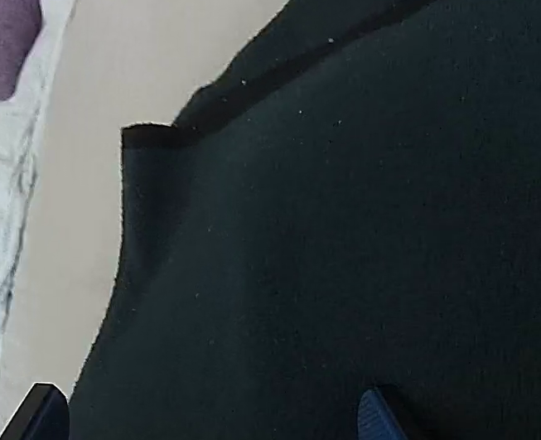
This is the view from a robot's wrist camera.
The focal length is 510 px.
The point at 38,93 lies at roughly 81 centimetres from the camera.
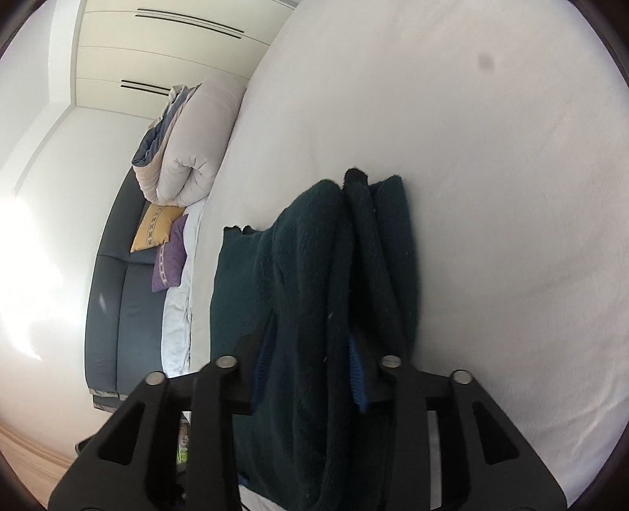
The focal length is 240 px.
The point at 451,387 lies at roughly 6 centimetres from the camera.
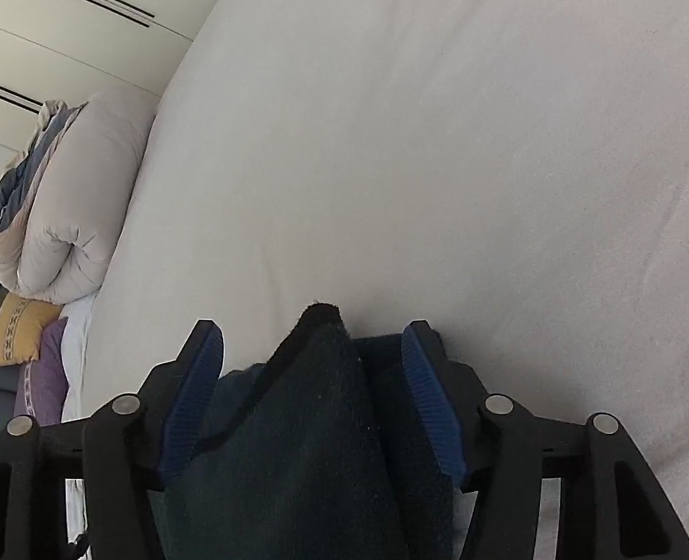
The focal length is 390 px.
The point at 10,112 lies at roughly 148 centimetres from the camera.
